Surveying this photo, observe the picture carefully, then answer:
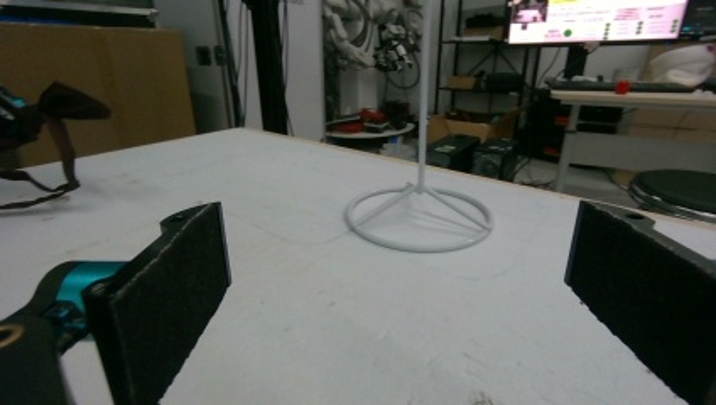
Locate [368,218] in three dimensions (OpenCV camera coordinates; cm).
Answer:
(1.0, 1.5, 33.3)

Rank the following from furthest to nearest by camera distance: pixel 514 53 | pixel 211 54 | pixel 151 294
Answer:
pixel 514 53 → pixel 211 54 → pixel 151 294

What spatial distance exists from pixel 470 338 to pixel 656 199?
38.55 inches

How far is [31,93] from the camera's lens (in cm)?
152.6

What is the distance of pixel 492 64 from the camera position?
3207 mm

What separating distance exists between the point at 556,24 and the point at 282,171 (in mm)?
1498

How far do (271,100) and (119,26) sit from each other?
1.046 meters

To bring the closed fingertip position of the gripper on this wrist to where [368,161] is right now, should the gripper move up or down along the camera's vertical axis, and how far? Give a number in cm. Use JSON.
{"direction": "up", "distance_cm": 6.4}

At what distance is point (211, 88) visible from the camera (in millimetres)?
2343

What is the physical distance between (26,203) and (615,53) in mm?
3151

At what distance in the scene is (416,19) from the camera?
135.28 inches

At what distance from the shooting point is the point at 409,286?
0.250 meters

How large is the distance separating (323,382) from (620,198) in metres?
2.387

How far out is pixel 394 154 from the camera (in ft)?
9.555

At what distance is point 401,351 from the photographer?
0.196 meters

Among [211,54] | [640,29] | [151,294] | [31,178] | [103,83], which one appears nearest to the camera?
[151,294]

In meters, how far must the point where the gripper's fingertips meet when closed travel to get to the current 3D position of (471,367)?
0.118

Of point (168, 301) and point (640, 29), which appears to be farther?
point (640, 29)

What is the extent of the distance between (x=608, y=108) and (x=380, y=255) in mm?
2610

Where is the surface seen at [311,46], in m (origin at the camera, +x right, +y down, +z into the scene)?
(-0.333, -1.117, 2.629)

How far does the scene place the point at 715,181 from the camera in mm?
964

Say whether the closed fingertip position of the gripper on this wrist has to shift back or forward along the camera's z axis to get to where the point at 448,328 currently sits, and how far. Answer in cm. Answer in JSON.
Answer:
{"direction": "forward", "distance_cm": 10.0}

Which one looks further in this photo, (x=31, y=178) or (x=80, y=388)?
(x=31, y=178)

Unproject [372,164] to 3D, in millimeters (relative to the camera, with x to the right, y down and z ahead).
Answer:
(20, -51, 501)

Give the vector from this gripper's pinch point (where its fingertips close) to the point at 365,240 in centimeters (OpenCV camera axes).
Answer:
(-0.2, 2.6, 19.6)

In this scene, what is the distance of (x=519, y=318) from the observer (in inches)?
8.60

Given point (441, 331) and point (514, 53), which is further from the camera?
point (514, 53)
